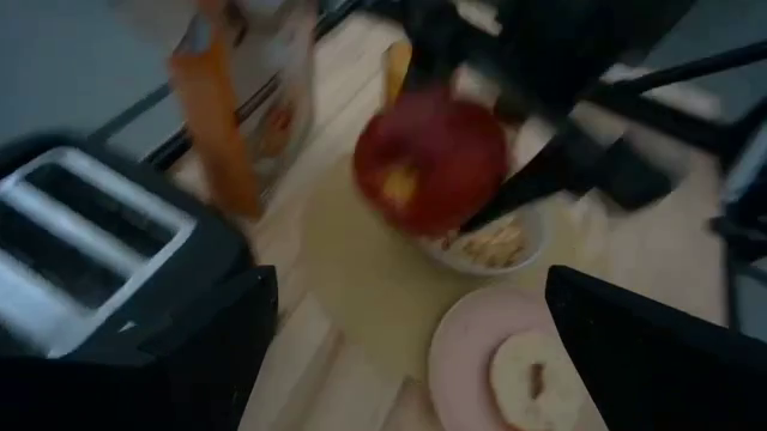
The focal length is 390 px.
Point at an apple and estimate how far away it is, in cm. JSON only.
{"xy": [429, 150], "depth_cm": 21.7}
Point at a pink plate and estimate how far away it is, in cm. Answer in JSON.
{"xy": [494, 313], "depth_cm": 44.3}
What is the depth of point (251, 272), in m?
0.097
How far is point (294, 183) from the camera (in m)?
0.516
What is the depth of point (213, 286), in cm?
25.9
